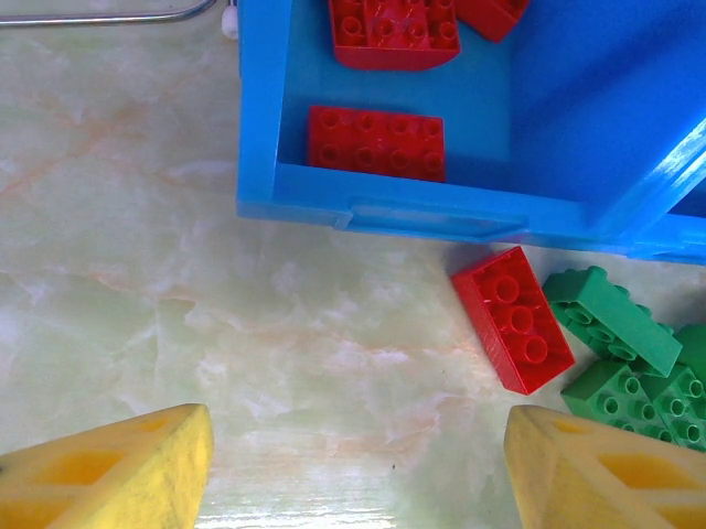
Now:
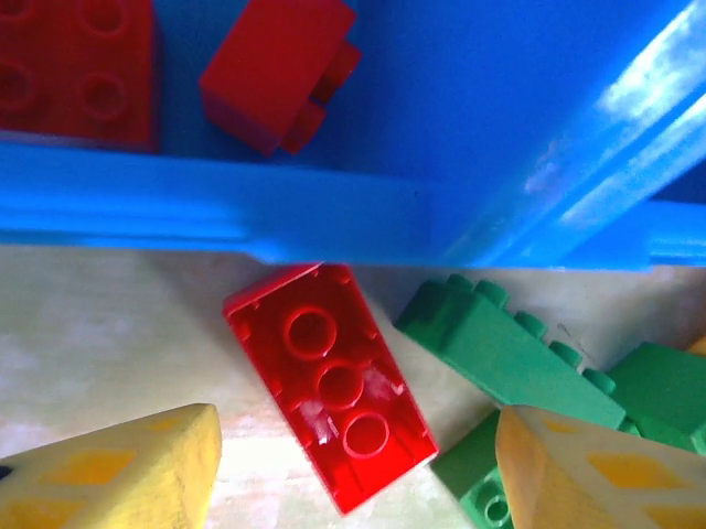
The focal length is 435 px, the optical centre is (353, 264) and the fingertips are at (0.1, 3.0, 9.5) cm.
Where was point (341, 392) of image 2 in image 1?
[522, 323]
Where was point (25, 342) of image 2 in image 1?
[352, 296]
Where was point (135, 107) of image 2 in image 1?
[443, 166]
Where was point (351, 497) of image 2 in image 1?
[530, 384]
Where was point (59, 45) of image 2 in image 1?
[418, 142]
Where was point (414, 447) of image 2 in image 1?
[561, 360]
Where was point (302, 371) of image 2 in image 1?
[503, 310]
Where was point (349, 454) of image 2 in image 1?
[527, 359]
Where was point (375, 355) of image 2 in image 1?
[539, 304]
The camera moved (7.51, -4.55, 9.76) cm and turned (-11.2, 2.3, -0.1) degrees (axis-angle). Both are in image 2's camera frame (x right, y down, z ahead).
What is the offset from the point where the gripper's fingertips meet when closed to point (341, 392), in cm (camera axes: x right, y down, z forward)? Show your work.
Same point in image 1: (522, 323)
Lens distortion: small
Without the rotation = (522, 323) rotated by (11.2, -2.3, 0.1) degrees = (501, 238)
Parallax in x = 501 - 341 = 160 px
Pixels from centre = 501 - 353 = 148 px
Depth = (focal length × move right - pixels from centre × move ahead) / parallax = (435 × 7.51 - 148 × 9.76) / 160 = (3266.85 - 1444.48) / 160 = 1822.37 / 160 = 11.4 cm
Right of the camera = (x - centre x) × depth / focal length = (341 - 353) × 11.4 / 435 = -0.3 cm
Down from the camera = (y - centre y) × depth / focal length = (392 - 264) × 11.4 / 435 = 3.4 cm
From the fingertips = (right, down, depth) - fingertips = (-0.3, 3.4, 11.4) - (0.1, 3.0, 9.5) = (-0.4, 0.4, 1.9) cm
Would the fingertips close on that exact spot? maybe
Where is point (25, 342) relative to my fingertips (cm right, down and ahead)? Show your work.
Same point in image 1: (352, 296)
Lens distortion: small
Without the rotation = (352, 296) rotated by (11.2, -2.3, 0.1) degrees = (334, 211)
Parallax in x = 334 - 25 = 309 px
Pixels from centre = 334 - 353 = -19 px
Depth = (focal length × move right - pixels from centre × move ahead) / parallax = (435 × 7.51 - (-19) × 9.76) / 309 = (3266.85 - (-185.44)) / 309 = 3452.29 / 309 = 11.2 cm
Right of the camera = (x - centre x) × depth / focal length = (25 - 353) × 11.2 / 435 = -8.4 cm
Down from the camera = (y - centre y) × depth / focal length = (342 - 264) × 11.2 / 435 = 2.0 cm
From the fingertips = (right, down, depth) - fingertips = (-8.4, 2.0, 11.2) - (0.1, 3.0, 9.5) = (-8.5, -1.0, 1.7) cm
Would the fingertips close on that exact spot? no
